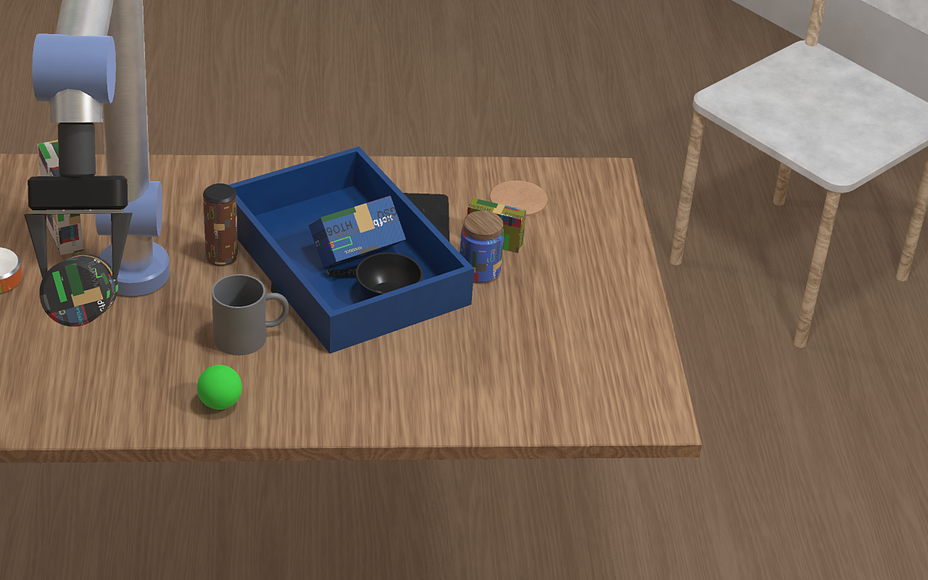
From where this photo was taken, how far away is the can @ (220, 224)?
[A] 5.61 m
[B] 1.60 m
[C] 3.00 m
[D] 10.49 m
C
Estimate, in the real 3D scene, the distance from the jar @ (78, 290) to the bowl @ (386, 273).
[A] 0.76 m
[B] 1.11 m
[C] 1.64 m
A
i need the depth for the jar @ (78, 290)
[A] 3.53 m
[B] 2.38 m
B
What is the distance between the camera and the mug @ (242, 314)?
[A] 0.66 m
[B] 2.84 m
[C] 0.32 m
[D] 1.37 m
B
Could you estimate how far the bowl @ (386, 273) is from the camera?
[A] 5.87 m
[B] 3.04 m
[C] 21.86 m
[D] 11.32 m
B
